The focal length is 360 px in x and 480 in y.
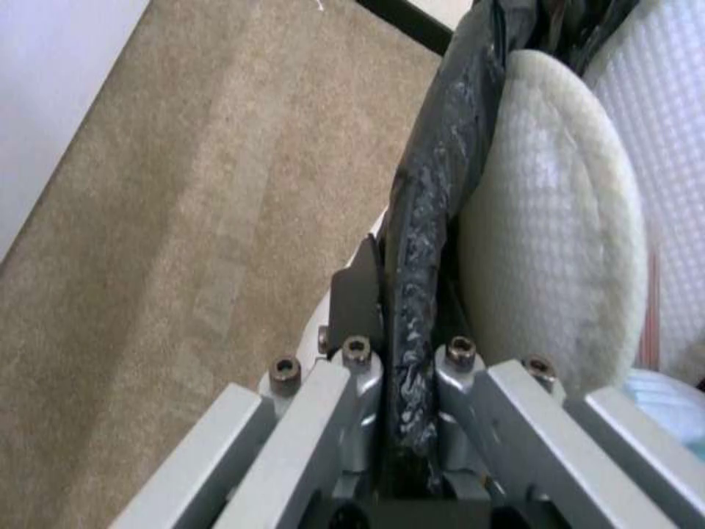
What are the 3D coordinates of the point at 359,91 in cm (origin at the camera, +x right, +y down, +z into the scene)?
(1.7, -24.8, 68.7)

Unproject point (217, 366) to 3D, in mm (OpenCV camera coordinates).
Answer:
(-165, 96, 448)

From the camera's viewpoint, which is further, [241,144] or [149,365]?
[241,144]

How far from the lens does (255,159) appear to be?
1.832ft

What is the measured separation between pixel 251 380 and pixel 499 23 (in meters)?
0.41

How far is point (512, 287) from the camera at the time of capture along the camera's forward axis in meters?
0.14

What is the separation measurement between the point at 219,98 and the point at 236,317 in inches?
10.66

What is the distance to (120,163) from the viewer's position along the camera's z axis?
1.574ft

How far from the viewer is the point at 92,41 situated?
1.462 feet

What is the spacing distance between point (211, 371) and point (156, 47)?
38.9 cm

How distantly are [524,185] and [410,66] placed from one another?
0.70 m

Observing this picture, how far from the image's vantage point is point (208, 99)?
561 millimetres

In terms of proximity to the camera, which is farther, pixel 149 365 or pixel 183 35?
pixel 183 35

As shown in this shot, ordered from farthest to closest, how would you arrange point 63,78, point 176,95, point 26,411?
point 176,95
point 63,78
point 26,411

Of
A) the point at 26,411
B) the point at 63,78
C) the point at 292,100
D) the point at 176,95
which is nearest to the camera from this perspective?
the point at 26,411

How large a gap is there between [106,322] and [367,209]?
0.39m

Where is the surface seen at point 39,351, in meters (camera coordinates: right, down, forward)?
(-0.336, 0.070, 0.387)

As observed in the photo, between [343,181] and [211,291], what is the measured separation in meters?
0.26

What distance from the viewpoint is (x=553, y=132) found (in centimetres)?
12.3

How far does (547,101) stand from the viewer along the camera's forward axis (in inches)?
4.85

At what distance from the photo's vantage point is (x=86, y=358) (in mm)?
401

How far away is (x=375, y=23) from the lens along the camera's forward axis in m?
0.77

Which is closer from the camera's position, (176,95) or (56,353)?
(56,353)
